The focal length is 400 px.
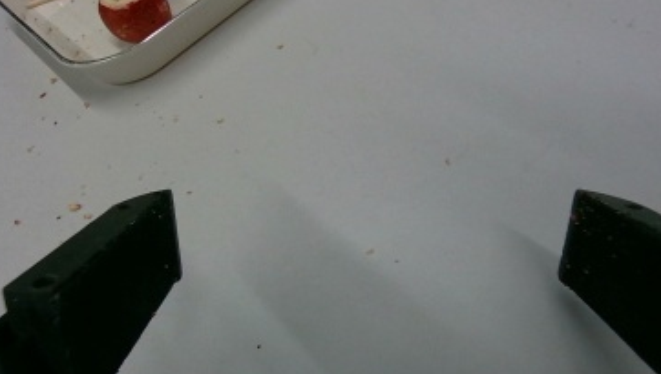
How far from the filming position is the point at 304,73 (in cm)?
15.9

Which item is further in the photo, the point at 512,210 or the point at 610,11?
the point at 610,11

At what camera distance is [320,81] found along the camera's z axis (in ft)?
0.510

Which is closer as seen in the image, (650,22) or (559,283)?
(559,283)

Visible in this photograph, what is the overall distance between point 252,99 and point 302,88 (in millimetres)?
20

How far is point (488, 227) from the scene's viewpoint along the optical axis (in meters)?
0.112

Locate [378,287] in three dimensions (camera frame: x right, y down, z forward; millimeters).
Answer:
(13, 27, 109)

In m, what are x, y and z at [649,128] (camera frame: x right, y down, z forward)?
(0.096, -0.018, 0.118)

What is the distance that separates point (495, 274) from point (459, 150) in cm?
4.1

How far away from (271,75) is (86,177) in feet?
0.269

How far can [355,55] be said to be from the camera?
159mm

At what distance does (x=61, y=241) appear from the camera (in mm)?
135

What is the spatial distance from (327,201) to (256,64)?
7.7cm

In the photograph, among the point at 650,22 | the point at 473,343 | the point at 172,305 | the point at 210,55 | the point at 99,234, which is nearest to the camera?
the point at 99,234

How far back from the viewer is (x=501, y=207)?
0.114 metres

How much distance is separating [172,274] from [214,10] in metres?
0.134

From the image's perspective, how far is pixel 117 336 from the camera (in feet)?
0.220

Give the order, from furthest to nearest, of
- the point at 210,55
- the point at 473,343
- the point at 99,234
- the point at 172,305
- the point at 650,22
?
the point at 210,55
the point at 650,22
the point at 172,305
the point at 473,343
the point at 99,234

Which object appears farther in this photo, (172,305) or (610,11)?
(610,11)

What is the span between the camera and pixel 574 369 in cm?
9.1

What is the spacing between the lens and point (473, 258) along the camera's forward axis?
0.355 feet

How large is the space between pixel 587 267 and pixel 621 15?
4.60 inches

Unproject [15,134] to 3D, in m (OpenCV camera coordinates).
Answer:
(-0.139, -0.024, 0.174)
